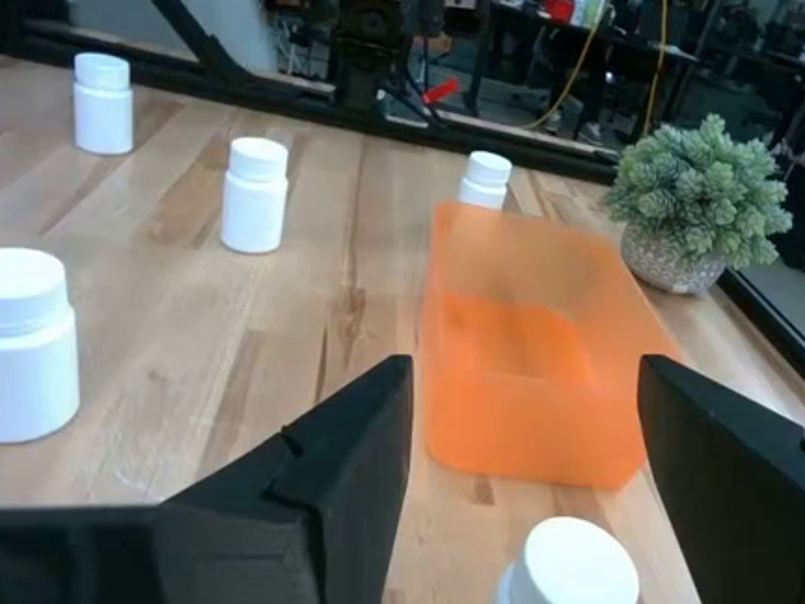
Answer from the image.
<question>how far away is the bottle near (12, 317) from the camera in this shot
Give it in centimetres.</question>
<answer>Approximately 22.5cm.</answer>
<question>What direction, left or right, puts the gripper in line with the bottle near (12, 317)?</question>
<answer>Left.</answer>
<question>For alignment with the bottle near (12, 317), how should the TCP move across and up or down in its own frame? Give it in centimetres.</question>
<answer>Left 18.7cm; down 3.5cm.</answer>
